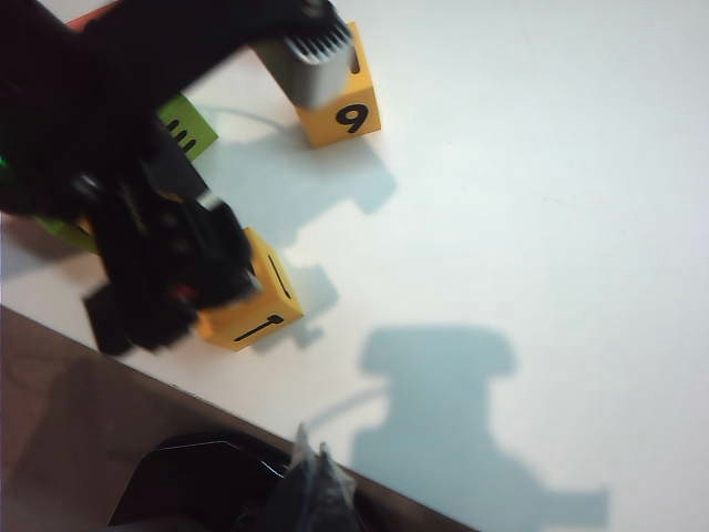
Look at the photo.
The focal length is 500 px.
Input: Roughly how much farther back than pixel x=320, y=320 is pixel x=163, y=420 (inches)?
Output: 31.8 inches.
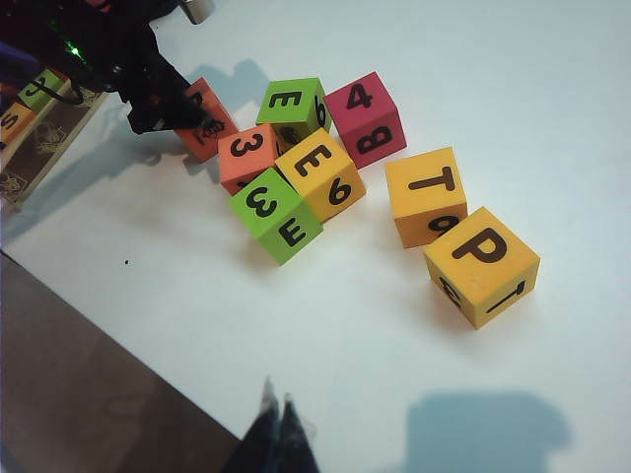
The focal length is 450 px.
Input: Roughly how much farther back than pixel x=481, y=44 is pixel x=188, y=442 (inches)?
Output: 29.3 inches.
